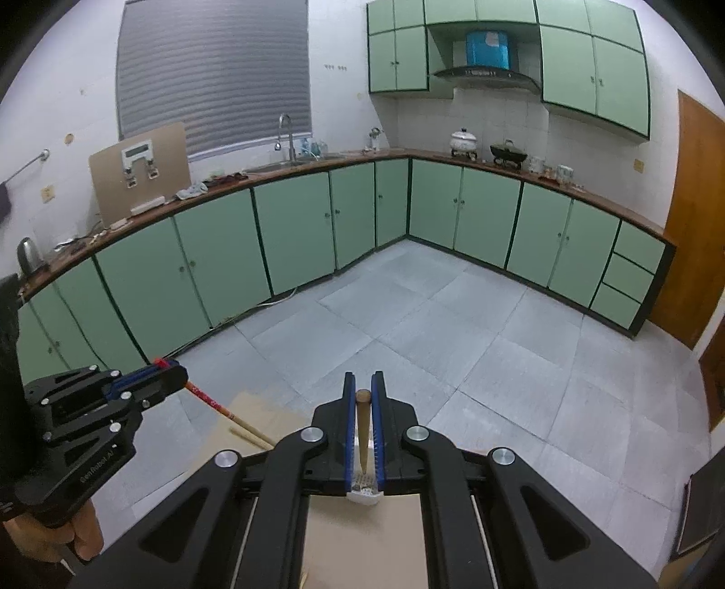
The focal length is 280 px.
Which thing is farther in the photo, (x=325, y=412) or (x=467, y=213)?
(x=467, y=213)

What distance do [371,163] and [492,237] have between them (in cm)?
103.9

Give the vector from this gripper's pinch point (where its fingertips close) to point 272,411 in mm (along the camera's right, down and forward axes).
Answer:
(-191, 178, 405)

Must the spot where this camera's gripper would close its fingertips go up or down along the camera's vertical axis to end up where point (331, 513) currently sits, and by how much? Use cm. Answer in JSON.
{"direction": "down", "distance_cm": 30.2}

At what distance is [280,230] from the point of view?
149.6cm

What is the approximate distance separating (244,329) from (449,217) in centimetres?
171.0

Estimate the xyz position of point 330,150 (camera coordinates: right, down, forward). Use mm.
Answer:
(-273, -1335, 2065)

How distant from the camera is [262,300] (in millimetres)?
1627

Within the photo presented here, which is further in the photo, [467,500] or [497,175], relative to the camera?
[497,175]

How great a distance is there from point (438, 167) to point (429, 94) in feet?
2.60

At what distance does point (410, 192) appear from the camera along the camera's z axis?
2.21 m

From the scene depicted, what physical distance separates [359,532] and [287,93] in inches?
92.98

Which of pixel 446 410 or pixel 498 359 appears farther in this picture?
pixel 498 359

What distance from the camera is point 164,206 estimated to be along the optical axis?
103.0 centimetres

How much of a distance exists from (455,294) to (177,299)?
1.66 metres

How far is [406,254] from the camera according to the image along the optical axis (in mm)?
2218

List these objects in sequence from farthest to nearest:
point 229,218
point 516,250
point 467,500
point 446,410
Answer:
point 516,250 → point 229,218 → point 446,410 → point 467,500

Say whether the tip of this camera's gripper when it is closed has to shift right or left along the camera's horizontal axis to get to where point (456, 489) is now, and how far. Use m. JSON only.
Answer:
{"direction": "right", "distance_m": 0.022}

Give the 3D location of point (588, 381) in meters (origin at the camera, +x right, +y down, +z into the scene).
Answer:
(1.220, 0.392, 1.101)

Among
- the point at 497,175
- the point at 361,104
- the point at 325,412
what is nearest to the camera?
the point at 325,412

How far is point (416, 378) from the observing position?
1.23m

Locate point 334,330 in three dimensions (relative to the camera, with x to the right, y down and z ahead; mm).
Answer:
(-154, 113, 1510)

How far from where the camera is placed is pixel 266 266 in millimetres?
1547

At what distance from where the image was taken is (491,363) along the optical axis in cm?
127.6

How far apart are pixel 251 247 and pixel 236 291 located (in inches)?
10.49

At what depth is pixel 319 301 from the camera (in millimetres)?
1722

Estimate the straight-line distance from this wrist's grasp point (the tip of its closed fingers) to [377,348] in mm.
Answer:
1276
